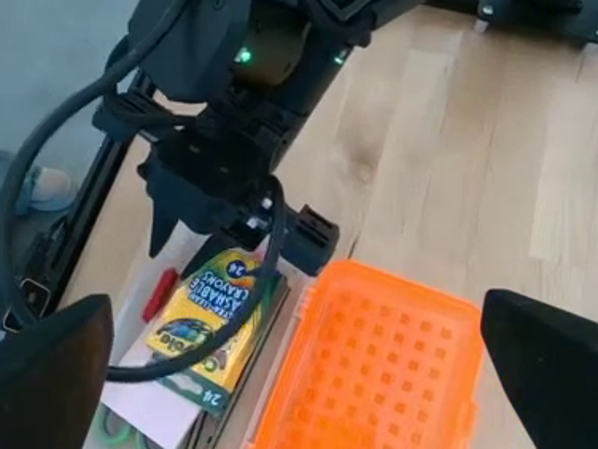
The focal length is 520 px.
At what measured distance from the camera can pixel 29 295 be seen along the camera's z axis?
406 mm

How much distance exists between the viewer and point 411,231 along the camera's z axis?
47.1 centimetres

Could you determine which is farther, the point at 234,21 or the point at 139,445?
the point at 139,445

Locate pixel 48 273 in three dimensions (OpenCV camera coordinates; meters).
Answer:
(-0.223, 0.043, 0.443)

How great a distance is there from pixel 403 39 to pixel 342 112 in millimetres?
109

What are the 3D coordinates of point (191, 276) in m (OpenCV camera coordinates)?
(-0.086, 0.041, 0.406)

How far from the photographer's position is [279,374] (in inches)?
16.27

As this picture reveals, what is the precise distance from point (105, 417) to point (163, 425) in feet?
0.16

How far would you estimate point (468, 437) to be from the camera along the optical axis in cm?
40.8

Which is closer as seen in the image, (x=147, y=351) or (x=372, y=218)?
(x=147, y=351)

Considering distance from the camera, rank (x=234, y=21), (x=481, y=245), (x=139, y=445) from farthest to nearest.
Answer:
(x=481, y=245), (x=139, y=445), (x=234, y=21)

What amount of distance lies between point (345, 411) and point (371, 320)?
0.247 feet

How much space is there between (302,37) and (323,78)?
3.7 cm

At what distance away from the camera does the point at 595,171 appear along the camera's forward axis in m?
0.49

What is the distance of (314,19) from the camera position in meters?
0.26

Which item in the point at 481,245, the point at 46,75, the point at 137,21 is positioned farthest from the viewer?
the point at 46,75

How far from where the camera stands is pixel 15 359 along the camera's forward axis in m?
0.07

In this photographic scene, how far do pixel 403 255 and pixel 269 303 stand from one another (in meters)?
0.13

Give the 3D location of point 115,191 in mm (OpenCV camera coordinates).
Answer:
(-177, -31, 486)

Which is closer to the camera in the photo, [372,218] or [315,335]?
[315,335]

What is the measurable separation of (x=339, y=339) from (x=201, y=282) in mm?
123

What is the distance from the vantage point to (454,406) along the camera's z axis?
415mm

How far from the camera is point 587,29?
52.3cm
